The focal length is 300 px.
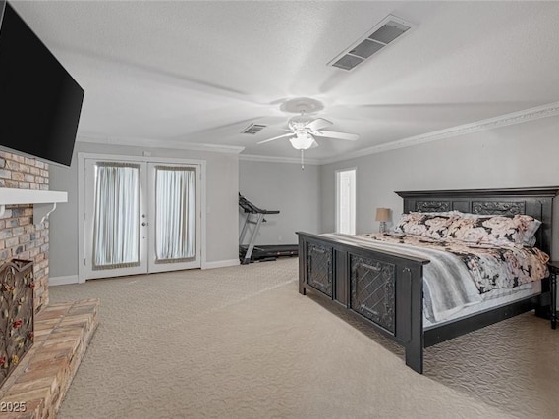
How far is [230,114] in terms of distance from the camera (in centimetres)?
363

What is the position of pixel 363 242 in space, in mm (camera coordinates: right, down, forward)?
(989, 389, 3445)

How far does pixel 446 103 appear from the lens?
10.5 ft

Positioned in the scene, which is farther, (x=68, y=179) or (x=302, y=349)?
(x=68, y=179)

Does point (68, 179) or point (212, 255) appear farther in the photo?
point (212, 255)

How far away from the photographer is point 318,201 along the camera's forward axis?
791cm

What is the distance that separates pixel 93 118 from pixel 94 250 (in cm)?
228

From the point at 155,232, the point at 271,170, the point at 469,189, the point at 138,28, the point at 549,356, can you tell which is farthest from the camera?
the point at 271,170

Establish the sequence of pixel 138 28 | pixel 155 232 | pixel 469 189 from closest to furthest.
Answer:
pixel 138 28 < pixel 469 189 < pixel 155 232

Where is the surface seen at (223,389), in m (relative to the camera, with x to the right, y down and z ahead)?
(-0.40, 1.28, 2.12)

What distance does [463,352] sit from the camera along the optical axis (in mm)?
2591

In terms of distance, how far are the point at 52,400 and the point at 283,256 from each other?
5.15 meters

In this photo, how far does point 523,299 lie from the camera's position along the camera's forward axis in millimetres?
3081

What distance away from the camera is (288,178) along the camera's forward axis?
7.50 metres

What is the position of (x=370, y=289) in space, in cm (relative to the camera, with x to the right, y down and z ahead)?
(89, 78, 285)

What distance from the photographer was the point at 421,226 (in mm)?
4239

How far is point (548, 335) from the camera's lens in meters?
2.90

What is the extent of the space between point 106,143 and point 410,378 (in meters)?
5.34

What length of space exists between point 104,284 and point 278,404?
3.96 meters

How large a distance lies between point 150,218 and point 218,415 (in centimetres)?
414

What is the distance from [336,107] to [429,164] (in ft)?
7.88

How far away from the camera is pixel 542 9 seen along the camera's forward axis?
165cm

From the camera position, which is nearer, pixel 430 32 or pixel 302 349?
pixel 430 32
